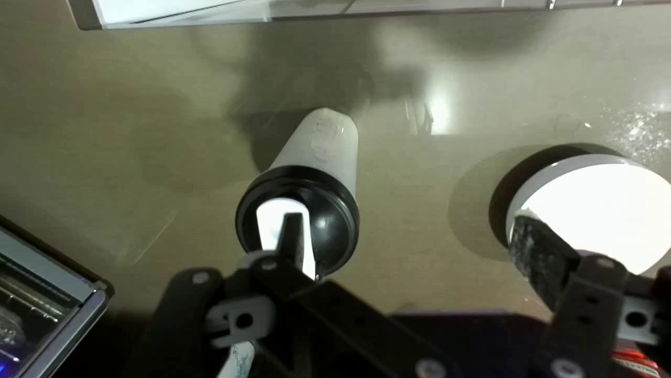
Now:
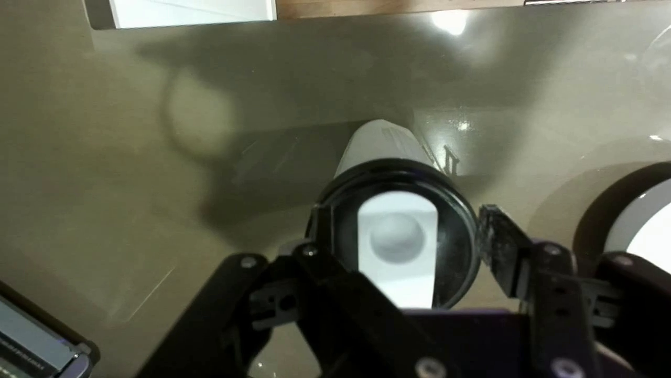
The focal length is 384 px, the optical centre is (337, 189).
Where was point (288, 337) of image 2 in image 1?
hidden
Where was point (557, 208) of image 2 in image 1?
[476, 179]
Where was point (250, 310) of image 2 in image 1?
on the gripper
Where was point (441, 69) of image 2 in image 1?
[375, 65]
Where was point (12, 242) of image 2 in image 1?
[33, 201]
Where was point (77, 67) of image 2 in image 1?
[70, 60]
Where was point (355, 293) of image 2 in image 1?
on the gripper
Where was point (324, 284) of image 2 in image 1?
on the gripper
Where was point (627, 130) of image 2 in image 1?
[532, 118]
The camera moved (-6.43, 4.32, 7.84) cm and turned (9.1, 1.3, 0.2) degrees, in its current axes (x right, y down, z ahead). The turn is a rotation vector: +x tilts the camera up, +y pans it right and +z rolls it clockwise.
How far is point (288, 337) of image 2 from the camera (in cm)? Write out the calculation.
Match in image 1: hidden, so can't triangulate
Depth ≈ 48.1 cm
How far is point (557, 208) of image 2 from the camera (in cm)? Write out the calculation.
Match in image 1: (476, 179)
Lens distortion: small
Corrected for the turn = (476, 179) rotated by (-9.1, -1.3, -0.2) degrees = (467, 240)
Shift in x = 467 - 557 = -90 px
Pixels from centre = 467 - 337 = 130 px
Depth = (focal length × move right - pixels from centre × move ahead) / shift = (384 × (-6.43) - 130 × 7.84) / (-90) = (-2469.12 - 1019.2) / (-90) = -3488.32 / (-90) = 38.8 cm
